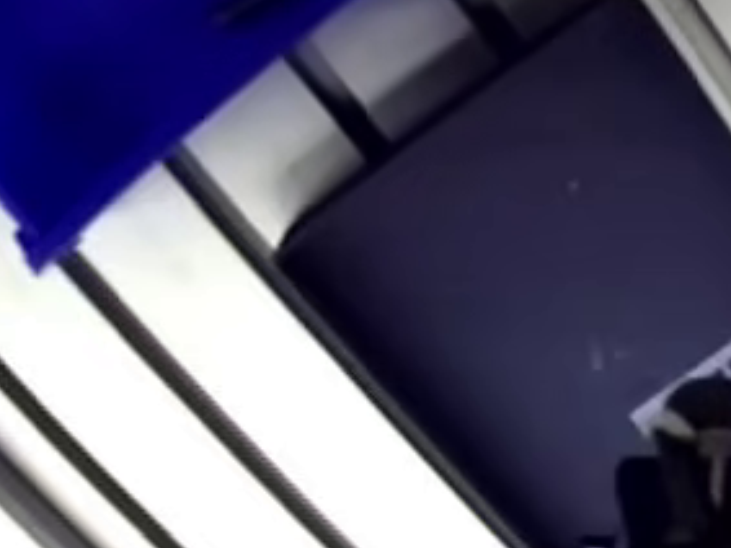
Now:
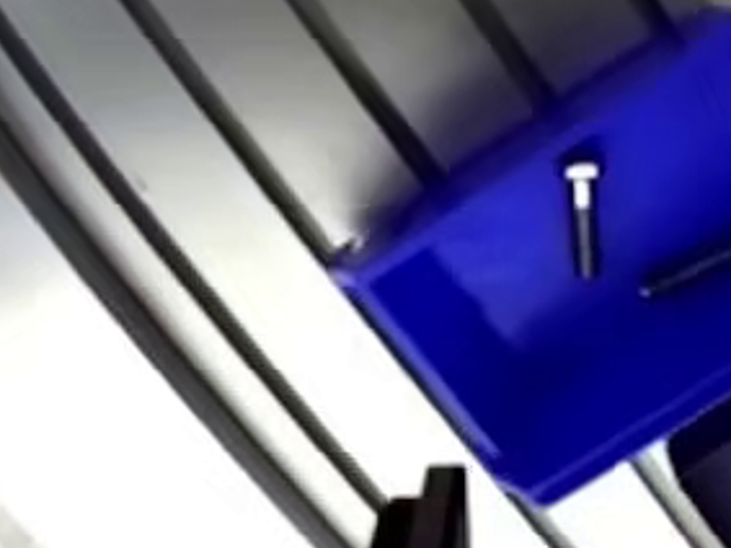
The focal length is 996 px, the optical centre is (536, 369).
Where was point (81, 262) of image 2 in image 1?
out of view
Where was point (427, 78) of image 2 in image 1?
out of view
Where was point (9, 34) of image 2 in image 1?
out of view
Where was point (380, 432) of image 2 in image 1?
out of view
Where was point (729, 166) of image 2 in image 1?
out of view
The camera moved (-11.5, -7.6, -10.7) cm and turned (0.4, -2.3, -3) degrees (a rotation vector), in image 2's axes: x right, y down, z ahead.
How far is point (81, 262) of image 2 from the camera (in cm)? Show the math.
Match in image 1: out of view, so can't triangulate
Depth ≈ 35.2 cm
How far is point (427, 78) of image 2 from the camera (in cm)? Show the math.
Match in image 1: out of view, so can't triangulate
Depth ≈ 34.4 cm
